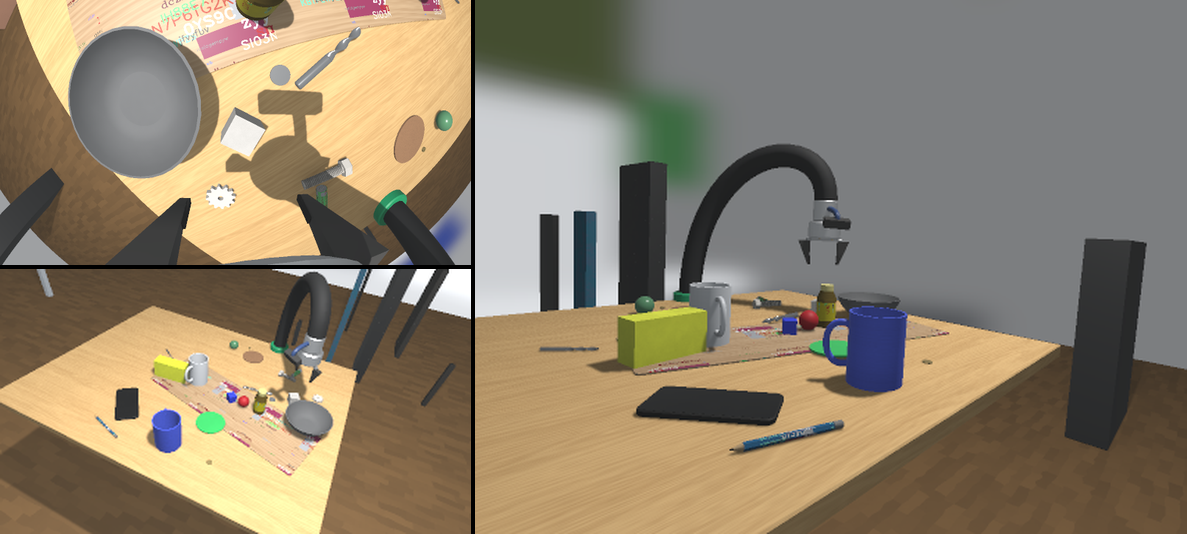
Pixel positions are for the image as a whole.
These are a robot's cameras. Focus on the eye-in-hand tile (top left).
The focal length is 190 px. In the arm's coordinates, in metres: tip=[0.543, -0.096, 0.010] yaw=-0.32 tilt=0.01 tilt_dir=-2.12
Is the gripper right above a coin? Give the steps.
Coin: at (280, 75)
Where the gripper would land: (238, 141)
Offset right in the picture: about 0.051 m
Offset up in the picture: about 0.069 m
Picture right, in the arm's axes = (cos(yaw), sin(yaw)) = (cos(-0.32), sin(-0.32)) = (0.949, -0.315)
Picture up, in the arm's axes = (-sin(yaw), cos(yaw)) = (0.315, 0.949)
Move = offset right * picture right + offset up * picture up = 0.051 * (0.949, -0.315) + 0.069 * (0.315, 0.949) = (0.070, 0.049) m
Target = tip + move = (0.543, -0.096) + (0.070, 0.049) = (0.613, -0.047) m
Length of the move = sqrt(0.070^2 + 0.049^2) = 0.085 m
Lined up (within 0.02 m)? 0.085 >= 0.02, so no
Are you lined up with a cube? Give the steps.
Cube: at (241, 132)
Where the gripper would land: (238, 141)
Offset right in the picture: about 0.004 m
Offset up in the picture: about 0.011 m
Picture right, in the arm's axes = (cos(yaw), sin(yaw)) = (cos(-0.32), sin(-0.32)) = (0.949, -0.315)
Picture up, in the arm's axes = (-sin(yaw), cos(yaw)) = (0.315, 0.949)
Move = offset right * picture right + offset up * picture up = 0.004 * (0.949, -0.315) + 0.011 * (0.315, 0.949) = (0.007, 0.009) m
Target = tip + move = (0.543, -0.096) + (0.007, 0.009) = (0.550, -0.087) m
Length of the move = sqrt(0.007^2 + 0.009^2) = 0.011 m
Lined up (within 0.02 m)? 0.011 < 0.02, so yes
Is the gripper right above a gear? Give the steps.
Gear: at (220, 192)
Where the gripper would land: (238, 141)
Offset right in the picture: about -0.023 m
Offset up in the picture: about -0.092 m
Picture right, in the arm's axes = (cos(yaw), sin(yaw)) = (cos(-0.32), sin(-0.32)) = (0.949, -0.315)
Picture up, in the arm's axes = (-sin(yaw), cos(yaw)) = (0.315, 0.949)
Move = offset right * picture right + offset up * picture up = -0.023 * (0.949, -0.315) + (-0.092) * (0.315, 0.949) = (-0.051, -0.080) m
Target = tip + move = (0.543, -0.096) + (-0.051, -0.080) = (0.492, -0.176) m
Length of the move = sqrt((-0.051)^2 + (-0.080)^2) = 0.095 m
Lined up (within 0.02 m)? 0.095 >= 0.02, so no
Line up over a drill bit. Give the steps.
Drill bit: at (325, 59)
Where the gripper would land: (238, 141)
Offset right in the picture: about 0.105 m
Offset up in the picture: about 0.092 m
Picture right, in the arm's axes = (cos(yaw), sin(yaw)) = (cos(-0.32), sin(-0.32)) = (0.949, -0.315)
Picture up, in the arm's axes = (-sin(yaw), cos(yaw)) = (0.315, 0.949)
Move = offset right * picture right + offset up * picture up = 0.105 * (0.949, -0.315) + 0.092 * (0.315, 0.949) = (0.129, 0.054) m
Target = tip + move = (0.543, -0.096) + (0.129, 0.054) = (0.672, -0.042) m
Length of the move = sqrt(0.129^2 + 0.054^2) = 0.140 m
Lined up before moving (within 0.02 m)? 0.140 >= 0.02, so no
